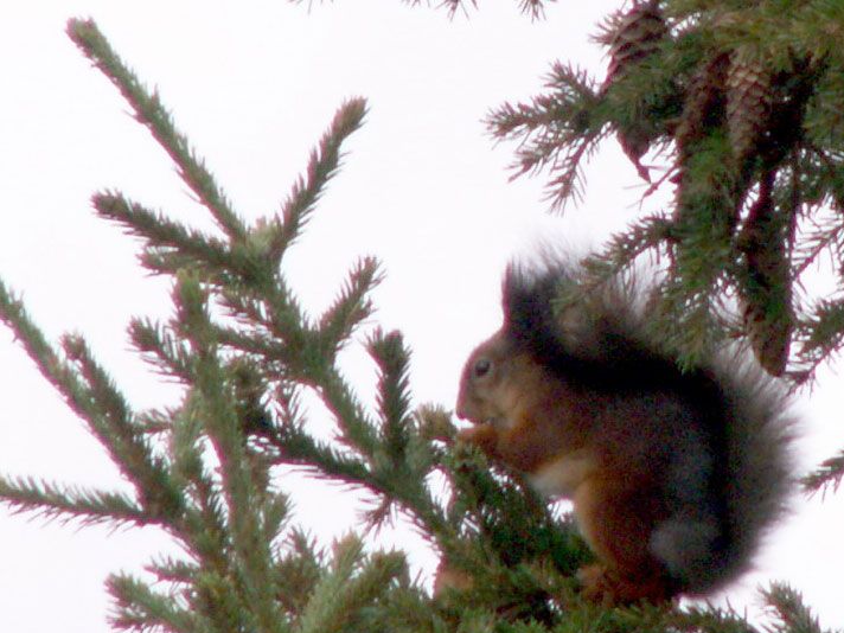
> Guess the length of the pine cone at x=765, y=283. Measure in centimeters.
9 centimeters
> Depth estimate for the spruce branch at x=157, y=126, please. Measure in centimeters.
106 centimeters
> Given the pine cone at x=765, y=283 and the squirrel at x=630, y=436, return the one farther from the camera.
the squirrel
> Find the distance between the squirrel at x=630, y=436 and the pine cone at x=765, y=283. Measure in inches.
12 inches
